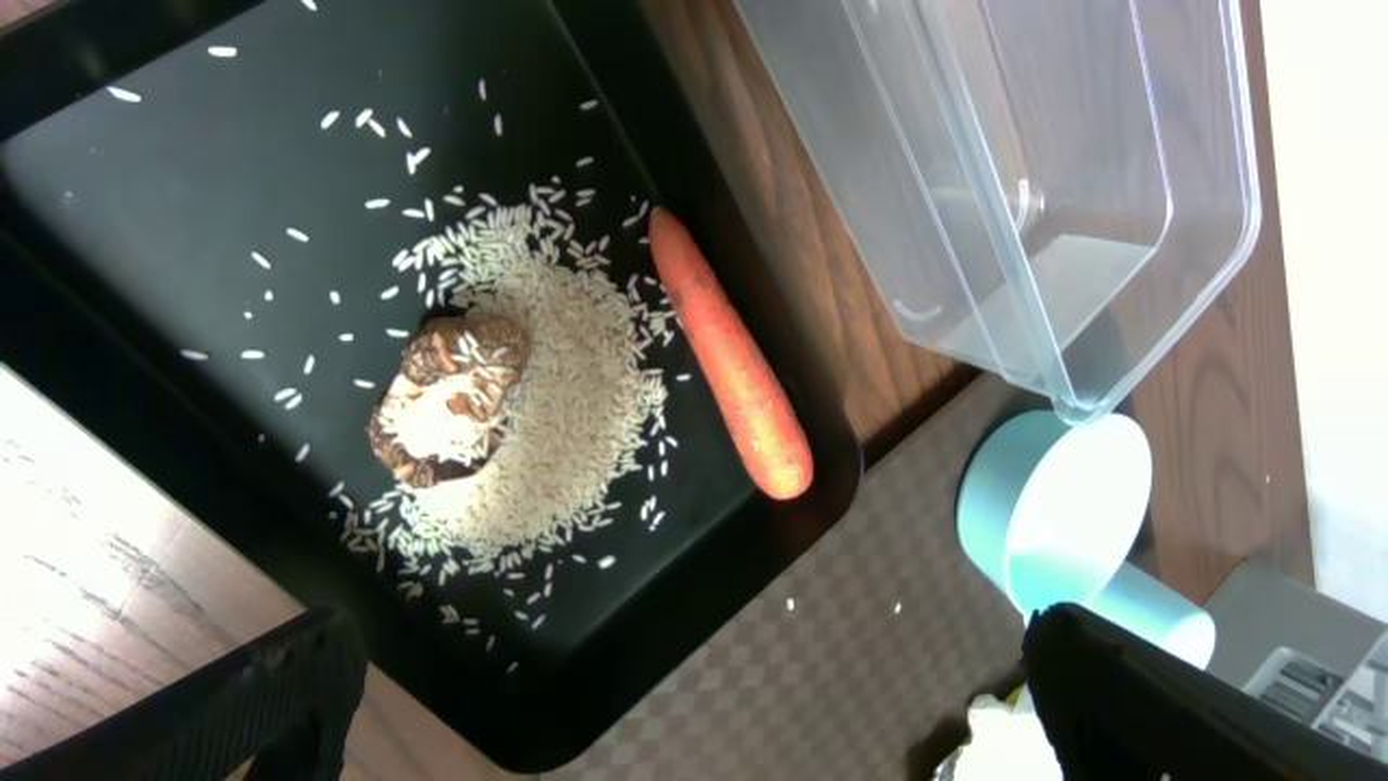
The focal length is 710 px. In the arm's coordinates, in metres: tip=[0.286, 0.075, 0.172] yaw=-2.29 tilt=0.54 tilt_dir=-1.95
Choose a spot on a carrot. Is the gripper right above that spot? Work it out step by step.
Carrot: at (753, 404)
Where the gripper would land: (457, 372)
Error right in the image ≈ 0.113 m
Error up in the image ≈ -0.027 m
Image right, in the arm's axes = (cos(yaw), sin(yaw)) = (cos(-2.29), sin(-2.29)) = (-0.659, -0.752)
Image up, in the arm's axes = (-sin(yaw), cos(yaw)) = (0.752, -0.659)
Move = error right · image right + error up · image up = 0.113 · (-0.659, -0.752) + (-0.027) · (0.752, -0.659) = (-0.095, -0.067) m
New position = tip + move = (0.286, 0.075) + (-0.095, -0.067) = (0.191, 0.008) m
Distance to move = √((-0.095)² + (-0.067)²) = 0.116 m
Lined up (within 0.02 m)? 0.116 ≥ 0.02, so no
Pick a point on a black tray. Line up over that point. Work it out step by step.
Black tray: at (165, 183)
Where the gripper would land: (457, 372)
Error right in the image ≈ -0.071 m
Error up in the image ≈ 0.059 m
Image right, in the arm's axes = (cos(yaw), sin(yaw)) = (cos(-2.29), sin(-2.29)) = (-0.659, -0.752)
Image up, in the arm's axes = (-sin(yaw), cos(yaw)) = (0.752, -0.659)
Move = error right · image right + error up · image up = -0.071 · (-0.659, -0.752) + 0.059 · (0.752, -0.659) = (0.091, 0.015) m
New position = tip + move = (0.286, 0.075) + (0.091, 0.015) = (0.377, 0.090) m
Distance to move = √(0.091² + 0.015²) = 0.092 m
Lined up before the move (within 0.02 m)? 0.092 ≥ 0.02, so no
